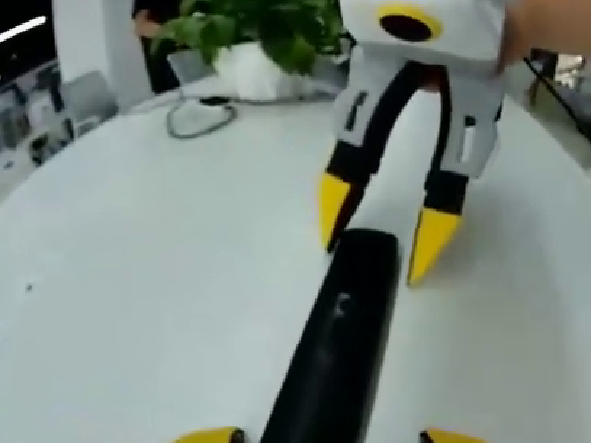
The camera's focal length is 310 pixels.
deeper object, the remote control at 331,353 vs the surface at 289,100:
surface at 289,100
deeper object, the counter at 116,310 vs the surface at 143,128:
surface at 143,128
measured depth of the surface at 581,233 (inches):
8
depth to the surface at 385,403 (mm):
119
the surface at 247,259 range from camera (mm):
211
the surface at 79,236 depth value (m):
0.28
